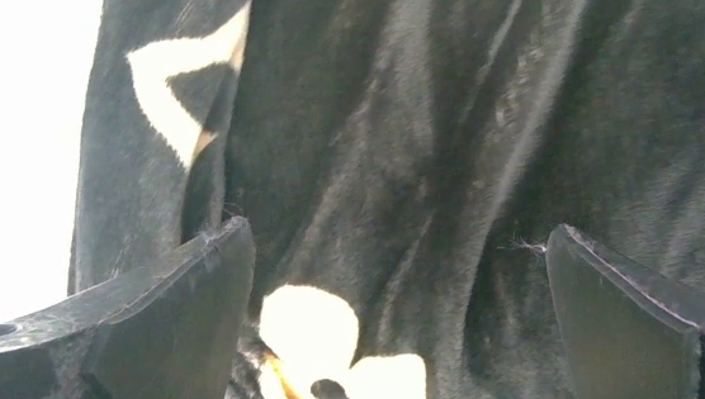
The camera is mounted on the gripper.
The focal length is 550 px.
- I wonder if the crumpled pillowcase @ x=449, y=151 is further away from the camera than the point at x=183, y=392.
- Yes
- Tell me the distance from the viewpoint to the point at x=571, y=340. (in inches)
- 5 in
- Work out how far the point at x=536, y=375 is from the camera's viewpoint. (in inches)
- 8 in
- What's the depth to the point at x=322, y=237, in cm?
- 23 cm
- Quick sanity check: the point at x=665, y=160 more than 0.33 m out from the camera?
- No
